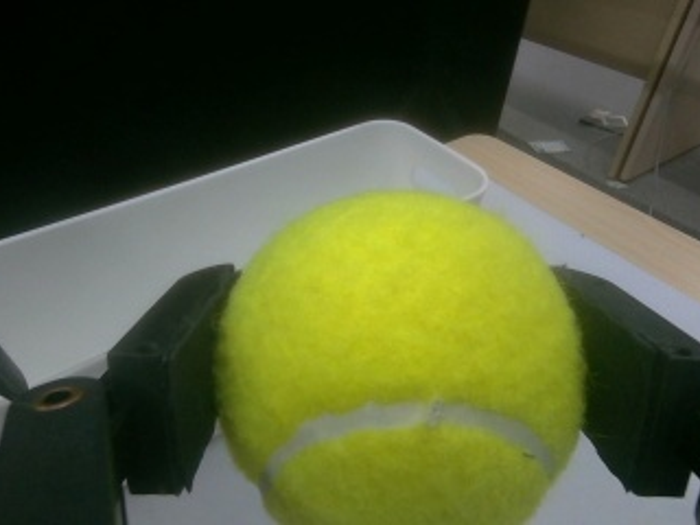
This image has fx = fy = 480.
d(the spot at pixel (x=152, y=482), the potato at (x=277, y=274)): Potato not visible.
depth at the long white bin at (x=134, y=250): 25.2 centimetres.
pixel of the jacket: Not in view.
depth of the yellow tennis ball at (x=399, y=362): 6.8 centimetres.
